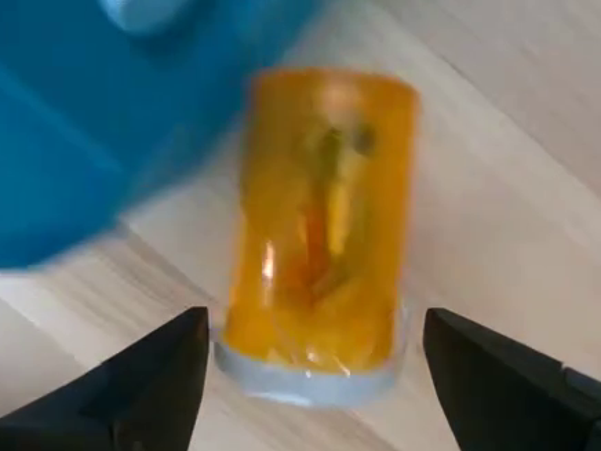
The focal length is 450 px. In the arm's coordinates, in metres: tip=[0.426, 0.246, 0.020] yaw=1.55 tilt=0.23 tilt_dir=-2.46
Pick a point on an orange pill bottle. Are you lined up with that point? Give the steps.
Orange pill bottle: pixel (317, 236)
Going straight down, the gripper lands at: (325, 325)
Gap right in the image ≈ -0.001 m
Gap up in the image ≈ 0.024 m
Image right, in the arm's axes = (cos(yaw), sin(yaw)) = (cos(1.55), sin(1.55)) = (0.021, 1.000)
Image up, in the arm's axes = (-sin(yaw), cos(yaw)) = (-1.000, 0.021)
Move = gap right × image right + gap up × image up = -0.001 × (0.021, 1.000) + 0.024 × (-1.000, 0.021) = (-0.024, 0.000) m
Target = tip + move = (0.426, 0.246) + (-0.024, 0.000) = (0.402, 0.246) m
Length of the move = √((-0.024)² + 0.000²) = 0.024 m
Lined up (within 0.02 m)? 0.024 ≥ 0.02, so no
